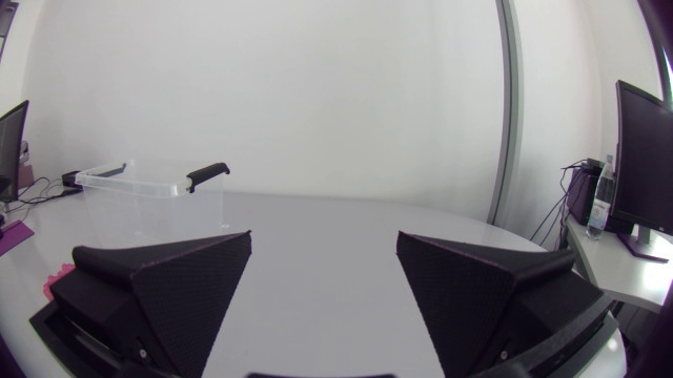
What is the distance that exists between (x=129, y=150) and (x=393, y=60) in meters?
1.110

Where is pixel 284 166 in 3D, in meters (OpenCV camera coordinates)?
(-0.142, -0.035, 0.793)

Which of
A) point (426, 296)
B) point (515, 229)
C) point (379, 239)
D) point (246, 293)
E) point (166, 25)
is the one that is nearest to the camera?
point (426, 296)

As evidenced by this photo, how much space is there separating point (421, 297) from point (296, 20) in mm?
844

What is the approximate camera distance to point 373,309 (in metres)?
0.302

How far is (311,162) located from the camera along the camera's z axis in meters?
0.791

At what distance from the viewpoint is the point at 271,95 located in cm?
74.0

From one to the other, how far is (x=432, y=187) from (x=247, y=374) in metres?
0.811

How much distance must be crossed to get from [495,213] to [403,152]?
37.8cm

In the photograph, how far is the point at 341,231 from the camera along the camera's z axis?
1.840 ft

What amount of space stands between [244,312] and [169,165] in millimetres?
326

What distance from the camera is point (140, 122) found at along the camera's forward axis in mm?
744

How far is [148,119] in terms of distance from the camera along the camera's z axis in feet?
2.436

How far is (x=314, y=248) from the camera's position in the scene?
47.5cm

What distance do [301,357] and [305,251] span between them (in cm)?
25.5

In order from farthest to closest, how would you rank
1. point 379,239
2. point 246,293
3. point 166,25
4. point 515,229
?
point 515,229 > point 166,25 > point 379,239 > point 246,293

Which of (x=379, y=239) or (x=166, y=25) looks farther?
(x=166, y=25)

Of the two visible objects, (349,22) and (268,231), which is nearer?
(268,231)

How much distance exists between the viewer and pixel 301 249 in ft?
1.539

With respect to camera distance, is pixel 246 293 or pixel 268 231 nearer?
pixel 246 293

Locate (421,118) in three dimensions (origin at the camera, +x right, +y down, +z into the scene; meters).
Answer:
(0.323, -0.202, 0.761)

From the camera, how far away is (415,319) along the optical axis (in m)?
0.276

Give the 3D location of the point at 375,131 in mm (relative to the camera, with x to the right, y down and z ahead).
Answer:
(162, -150, 771)
